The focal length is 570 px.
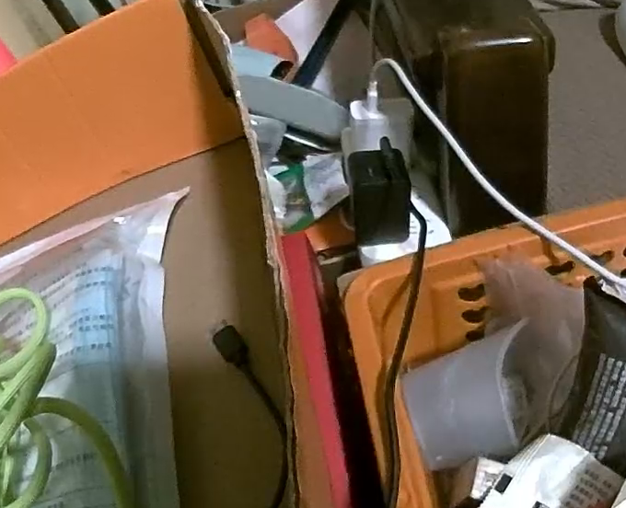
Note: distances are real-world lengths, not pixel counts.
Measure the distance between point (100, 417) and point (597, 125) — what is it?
0.496 m

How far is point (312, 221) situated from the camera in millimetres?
513

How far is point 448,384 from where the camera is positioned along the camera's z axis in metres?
0.265

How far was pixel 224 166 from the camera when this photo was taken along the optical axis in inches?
11.26

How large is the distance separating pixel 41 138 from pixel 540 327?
0.900 feet

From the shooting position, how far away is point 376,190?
1.332 feet

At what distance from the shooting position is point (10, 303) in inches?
9.77

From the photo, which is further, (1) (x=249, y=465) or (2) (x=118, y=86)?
(2) (x=118, y=86)

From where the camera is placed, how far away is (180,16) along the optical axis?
9.62 inches

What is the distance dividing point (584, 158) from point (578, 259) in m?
0.237

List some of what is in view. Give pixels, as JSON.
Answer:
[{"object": "black charger cable", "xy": [231, 344]}, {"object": "clear plastic packet", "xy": [67, 334]}]

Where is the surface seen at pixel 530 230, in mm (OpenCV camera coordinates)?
(115, -17, 288)

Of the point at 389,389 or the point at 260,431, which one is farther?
the point at 389,389

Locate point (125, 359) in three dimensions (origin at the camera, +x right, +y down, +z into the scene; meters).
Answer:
(-0.071, 0.038, 0.203)

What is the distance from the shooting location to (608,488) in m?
0.207

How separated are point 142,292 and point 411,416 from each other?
0.139 meters

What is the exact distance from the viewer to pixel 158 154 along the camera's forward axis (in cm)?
29.7

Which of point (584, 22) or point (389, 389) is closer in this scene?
point (389, 389)
